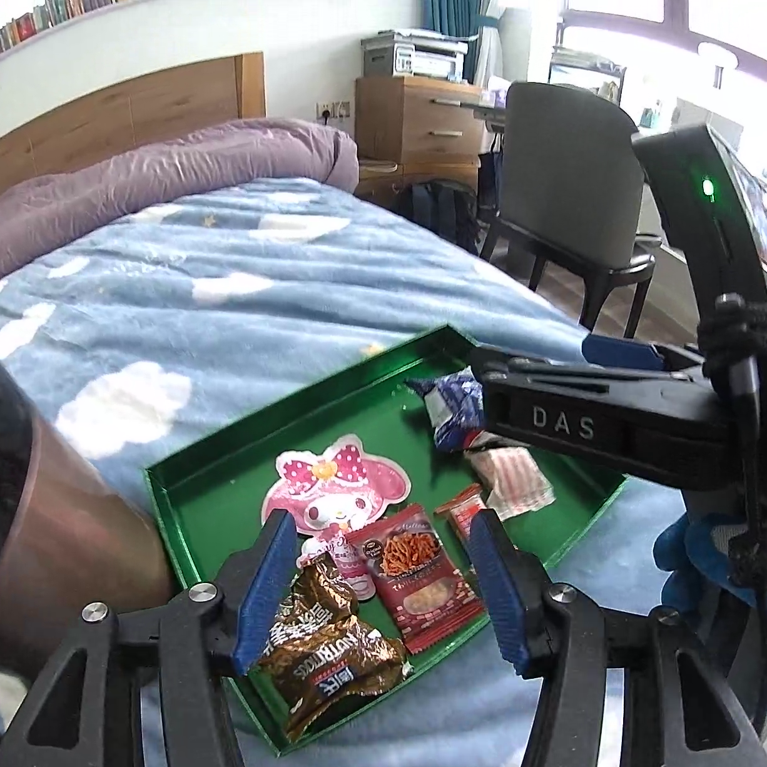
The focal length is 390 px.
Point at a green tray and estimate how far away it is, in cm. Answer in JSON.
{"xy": [176, 528], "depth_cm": 25.1}
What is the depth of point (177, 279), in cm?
47.9
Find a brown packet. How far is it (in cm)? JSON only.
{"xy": [328, 647], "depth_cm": 18.0}
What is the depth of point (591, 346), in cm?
20.4
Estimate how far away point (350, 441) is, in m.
0.295
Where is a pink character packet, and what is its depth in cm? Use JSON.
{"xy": [328, 492], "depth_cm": 26.8}
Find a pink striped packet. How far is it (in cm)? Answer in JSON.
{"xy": [516, 482], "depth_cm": 25.9}
